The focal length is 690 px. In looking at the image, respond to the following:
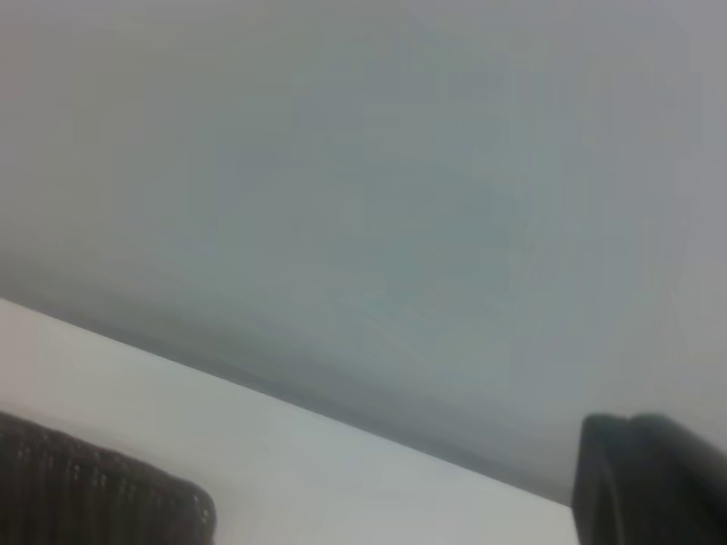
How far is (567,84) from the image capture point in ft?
1.91

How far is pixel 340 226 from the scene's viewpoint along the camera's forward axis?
2.341 feet

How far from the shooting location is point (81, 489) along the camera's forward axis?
0.56m

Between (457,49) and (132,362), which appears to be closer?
(457,49)

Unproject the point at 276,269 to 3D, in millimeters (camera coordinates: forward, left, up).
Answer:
(768, 90, 10)

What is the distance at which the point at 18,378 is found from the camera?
2.467 ft

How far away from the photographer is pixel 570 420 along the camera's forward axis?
79.4 centimetres

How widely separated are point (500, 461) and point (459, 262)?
0.985ft

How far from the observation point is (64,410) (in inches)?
28.91

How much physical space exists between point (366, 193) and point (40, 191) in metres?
0.38

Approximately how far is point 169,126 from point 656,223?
474 millimetres

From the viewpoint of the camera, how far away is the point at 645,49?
1.812 feet

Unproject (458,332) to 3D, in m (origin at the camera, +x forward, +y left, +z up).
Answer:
(0.760, -0.111, -0.059)

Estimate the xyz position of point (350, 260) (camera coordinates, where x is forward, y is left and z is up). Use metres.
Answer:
(0.736, 0.007, 0.019)

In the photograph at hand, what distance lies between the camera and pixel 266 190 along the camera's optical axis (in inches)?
27.90

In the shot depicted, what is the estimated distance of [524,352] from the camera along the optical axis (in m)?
0.76

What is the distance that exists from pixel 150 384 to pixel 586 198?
0.51 metres

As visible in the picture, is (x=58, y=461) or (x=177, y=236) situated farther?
(x=177, y=236)

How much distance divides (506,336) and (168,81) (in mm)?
432

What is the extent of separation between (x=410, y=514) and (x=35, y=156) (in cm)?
55.5

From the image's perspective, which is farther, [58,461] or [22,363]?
[22,363]
